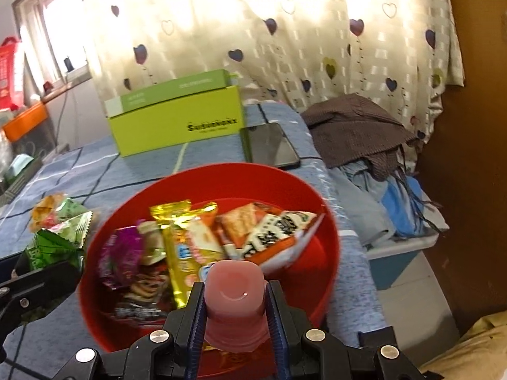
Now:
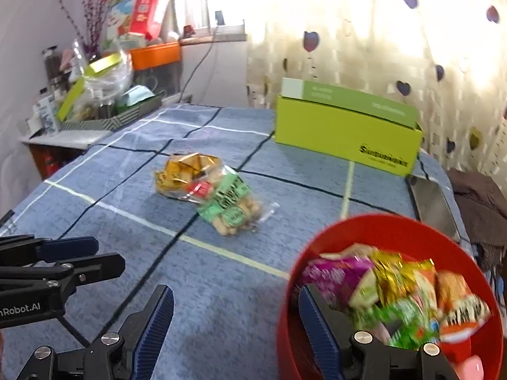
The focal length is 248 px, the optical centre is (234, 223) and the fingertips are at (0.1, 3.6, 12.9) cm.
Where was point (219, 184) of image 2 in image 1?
[59, 211]
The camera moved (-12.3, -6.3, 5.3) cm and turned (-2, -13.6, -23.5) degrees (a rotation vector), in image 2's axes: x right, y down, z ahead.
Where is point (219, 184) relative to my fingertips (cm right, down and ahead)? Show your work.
Same point in image 1: (59, 211)
Lens distortion: too large to triangulate
Estimated depth ≈ 26.5 cm
Right of the camera = (x - centre x) · depth / focal length = (219 - 234) · 26.5 / 248 = -1.6 cm
Down from the camera = (y - centre y) · depth / focal length = (184 - 223) · 26.5 / 248 = -4.2 cm
Offset = (right, down, depth) - fingertips = (-1.6, -4.2, 26.5) - (0.1, 3.6, 12.9) = (-1.7, -7.8, 13.6) cm
If I closed now, would that point be between the fingertips? no
